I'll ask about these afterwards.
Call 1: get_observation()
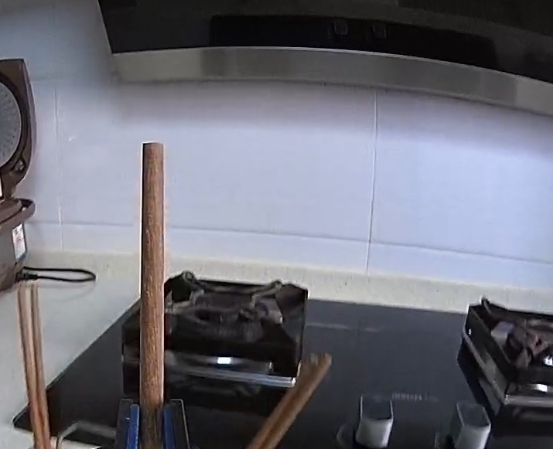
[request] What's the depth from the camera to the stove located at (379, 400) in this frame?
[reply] 0.429m
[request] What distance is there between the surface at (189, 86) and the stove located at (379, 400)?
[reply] 0.634m
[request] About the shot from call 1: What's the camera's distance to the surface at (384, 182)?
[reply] 0.846m
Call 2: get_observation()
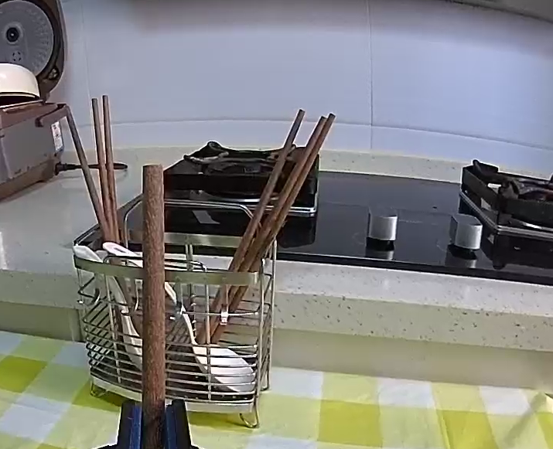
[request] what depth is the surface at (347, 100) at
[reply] 0.952m
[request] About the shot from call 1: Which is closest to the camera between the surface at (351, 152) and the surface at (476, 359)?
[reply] the surface at (476, 359)
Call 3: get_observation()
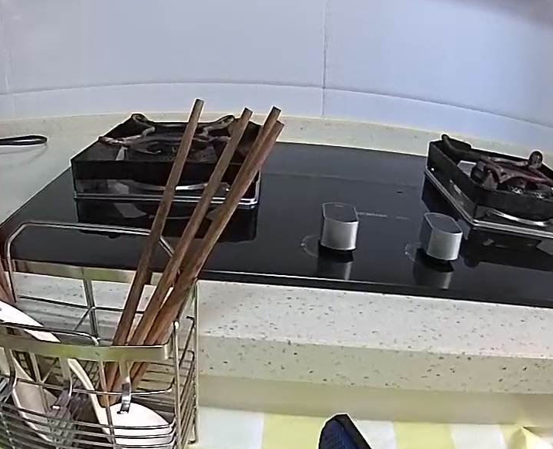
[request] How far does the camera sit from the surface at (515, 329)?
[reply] 0.359m
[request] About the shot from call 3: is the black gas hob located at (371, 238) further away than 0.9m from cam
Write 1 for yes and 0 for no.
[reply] 0
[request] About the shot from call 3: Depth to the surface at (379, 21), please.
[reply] 0.796m
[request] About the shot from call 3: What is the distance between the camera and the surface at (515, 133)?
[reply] 0.871m
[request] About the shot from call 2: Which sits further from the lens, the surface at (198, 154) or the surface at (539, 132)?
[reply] the surface at (539, 132)
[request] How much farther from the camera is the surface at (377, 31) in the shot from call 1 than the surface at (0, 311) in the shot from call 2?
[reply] 0.179m
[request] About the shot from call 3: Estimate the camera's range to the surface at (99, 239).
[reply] 0.430m
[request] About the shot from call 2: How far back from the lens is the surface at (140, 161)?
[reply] 0.999m
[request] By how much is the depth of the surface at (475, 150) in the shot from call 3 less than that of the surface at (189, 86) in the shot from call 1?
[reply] 0.145m
